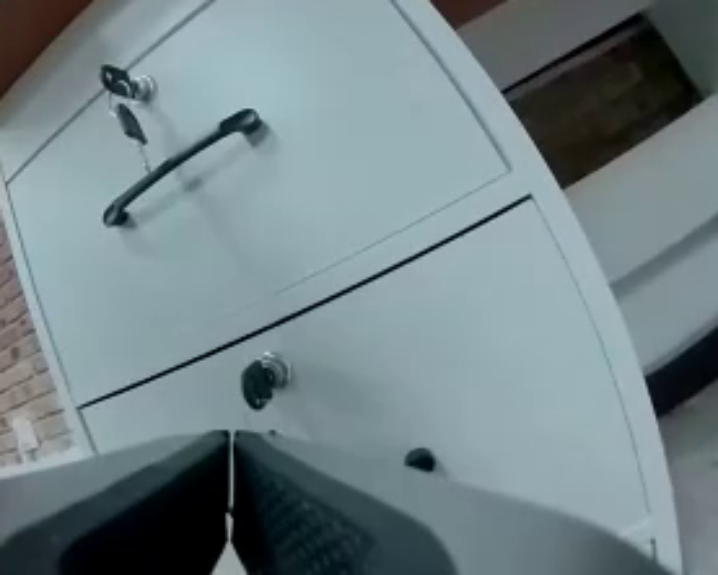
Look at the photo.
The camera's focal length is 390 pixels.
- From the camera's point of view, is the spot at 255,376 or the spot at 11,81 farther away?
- That would be the spot at 11,81.
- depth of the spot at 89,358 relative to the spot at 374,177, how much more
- Around 0.030 m deeper.
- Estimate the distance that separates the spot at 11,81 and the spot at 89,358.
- Somewhere around 0.244 m.
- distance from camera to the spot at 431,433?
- About 0.193 m from the camera.
